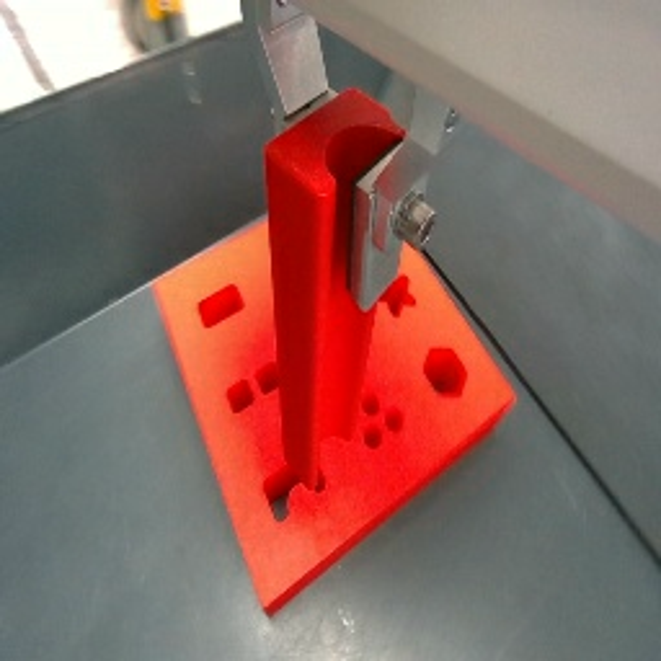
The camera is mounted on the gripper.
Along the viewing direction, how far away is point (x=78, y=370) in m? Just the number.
0.376
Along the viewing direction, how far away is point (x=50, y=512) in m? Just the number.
0.323
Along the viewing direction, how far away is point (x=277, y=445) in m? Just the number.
0.302
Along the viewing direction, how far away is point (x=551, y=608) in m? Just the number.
0.309
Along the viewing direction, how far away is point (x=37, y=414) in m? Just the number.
0.356
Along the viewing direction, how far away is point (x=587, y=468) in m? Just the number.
0.356
